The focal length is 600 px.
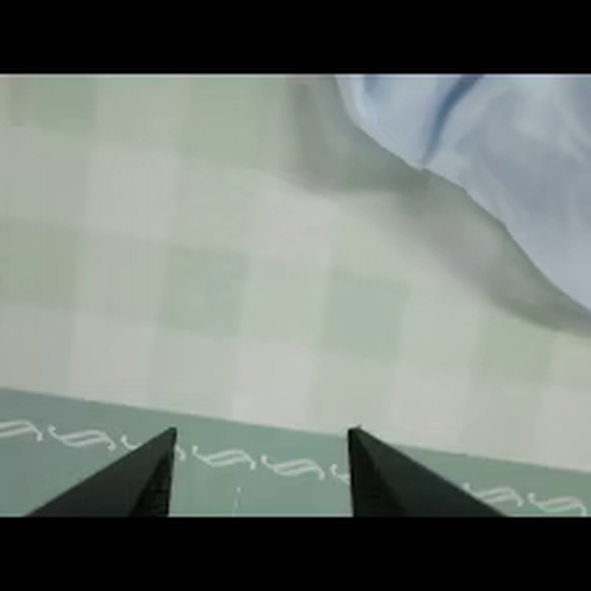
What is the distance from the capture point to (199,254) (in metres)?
0.300

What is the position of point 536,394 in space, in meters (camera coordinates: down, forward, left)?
(0.035, 0.319, -0.147)

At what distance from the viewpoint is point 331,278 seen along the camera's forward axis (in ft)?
1.001

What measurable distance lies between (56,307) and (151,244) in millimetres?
57

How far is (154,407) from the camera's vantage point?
1.016ft

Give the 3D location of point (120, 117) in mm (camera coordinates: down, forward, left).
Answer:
(-101, 288, 65)

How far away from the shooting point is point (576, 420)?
322 mm

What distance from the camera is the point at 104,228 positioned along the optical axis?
11.64 inches

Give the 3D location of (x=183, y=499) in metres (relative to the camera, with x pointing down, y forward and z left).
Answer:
(0.090, 0.316, 0.038)

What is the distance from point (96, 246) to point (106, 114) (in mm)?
63

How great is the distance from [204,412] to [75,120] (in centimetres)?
15.6

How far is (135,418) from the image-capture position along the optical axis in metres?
0.310

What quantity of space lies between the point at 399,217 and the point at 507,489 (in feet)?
0.512

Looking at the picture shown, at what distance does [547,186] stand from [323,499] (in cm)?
19.7

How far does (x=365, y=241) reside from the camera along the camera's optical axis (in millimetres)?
303

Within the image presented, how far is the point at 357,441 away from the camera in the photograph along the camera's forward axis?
18.3 cm

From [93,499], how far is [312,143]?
0.213m

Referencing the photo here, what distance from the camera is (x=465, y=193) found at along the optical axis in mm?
303
